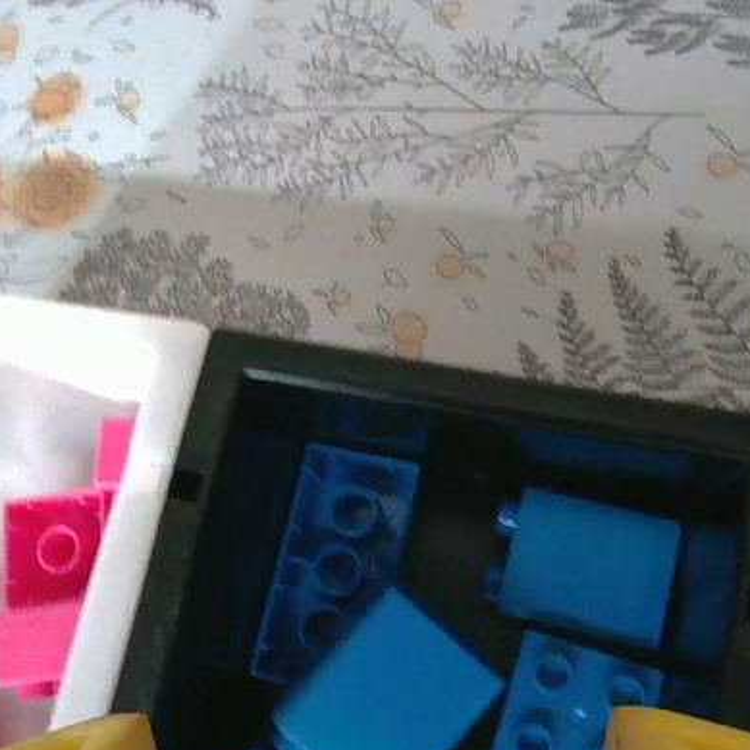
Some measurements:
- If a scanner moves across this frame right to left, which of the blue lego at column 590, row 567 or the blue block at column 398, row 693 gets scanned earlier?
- the blue lego
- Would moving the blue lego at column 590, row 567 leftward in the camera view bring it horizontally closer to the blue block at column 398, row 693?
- yes
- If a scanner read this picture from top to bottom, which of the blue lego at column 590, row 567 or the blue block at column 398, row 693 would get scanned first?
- the blue lego
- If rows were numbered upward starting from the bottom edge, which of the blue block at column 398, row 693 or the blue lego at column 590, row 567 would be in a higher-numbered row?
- the blue lego
